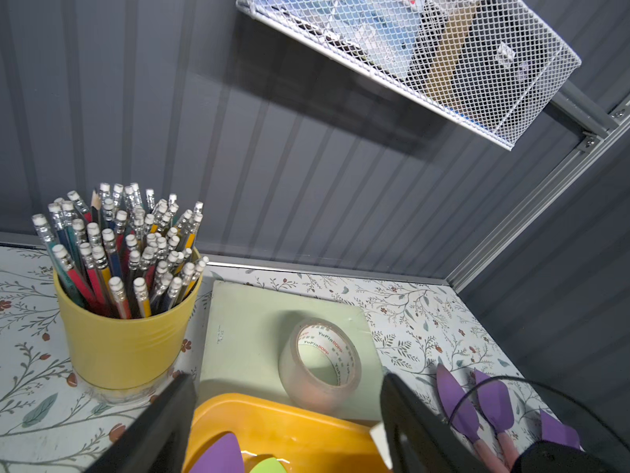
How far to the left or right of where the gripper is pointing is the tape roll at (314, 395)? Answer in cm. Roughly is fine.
right by 3 cm

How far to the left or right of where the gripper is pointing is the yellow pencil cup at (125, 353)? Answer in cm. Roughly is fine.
left by 13 cm

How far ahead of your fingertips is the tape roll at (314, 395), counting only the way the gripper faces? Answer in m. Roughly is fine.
0.13 m

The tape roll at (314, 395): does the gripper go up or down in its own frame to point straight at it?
down

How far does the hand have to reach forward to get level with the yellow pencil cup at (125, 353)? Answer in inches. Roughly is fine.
4 in

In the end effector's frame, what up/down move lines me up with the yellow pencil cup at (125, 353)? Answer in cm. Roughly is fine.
down by 10 cm

